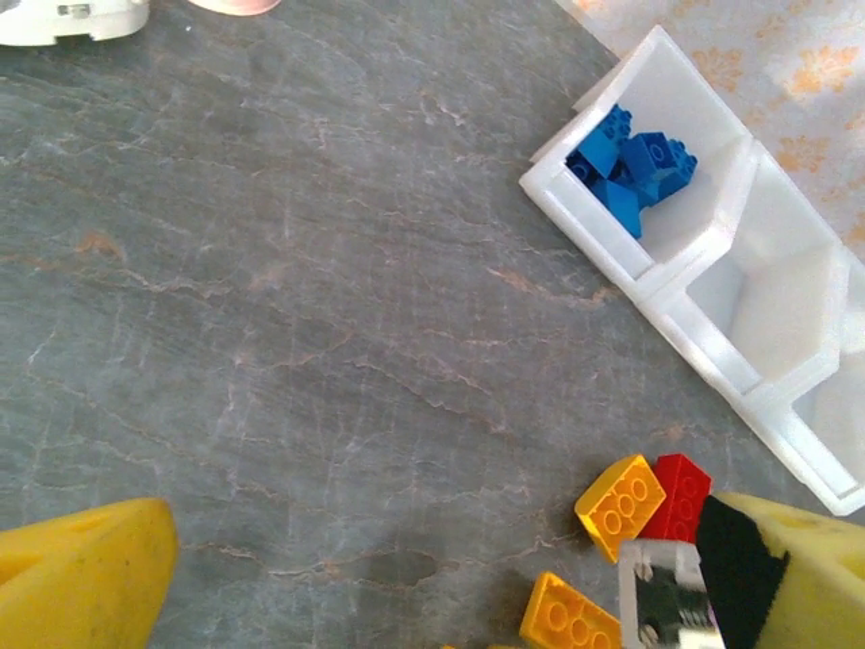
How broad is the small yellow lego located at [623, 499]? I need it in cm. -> 3.7 centimetres, roughly.
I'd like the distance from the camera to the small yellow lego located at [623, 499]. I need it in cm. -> It's 32.0 centimetres away.
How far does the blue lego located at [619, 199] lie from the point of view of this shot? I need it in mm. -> The camera is 384 millimetres from the blue lego located at [619, 199].
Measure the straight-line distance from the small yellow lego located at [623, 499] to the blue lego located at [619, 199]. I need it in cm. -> Around 20.8 centimetres.
